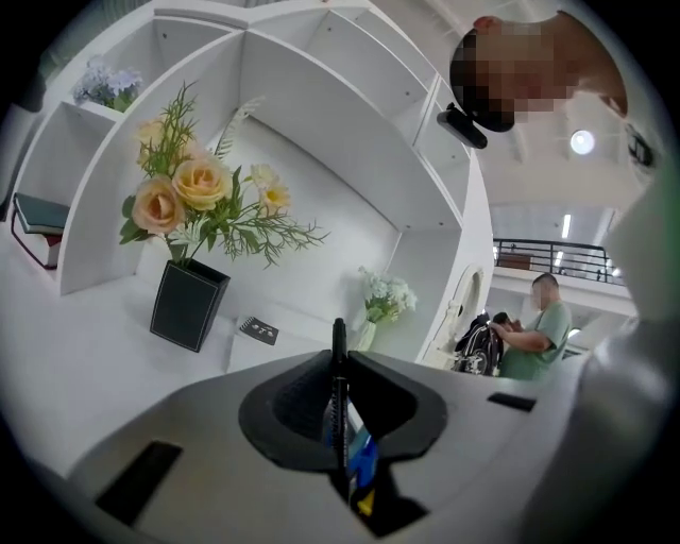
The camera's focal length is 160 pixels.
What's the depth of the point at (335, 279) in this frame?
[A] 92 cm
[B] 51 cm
B
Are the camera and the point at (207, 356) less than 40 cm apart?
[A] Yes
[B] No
A
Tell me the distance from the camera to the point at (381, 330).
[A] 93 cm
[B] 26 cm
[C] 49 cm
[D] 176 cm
C
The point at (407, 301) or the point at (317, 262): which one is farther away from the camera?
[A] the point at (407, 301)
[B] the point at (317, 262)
B
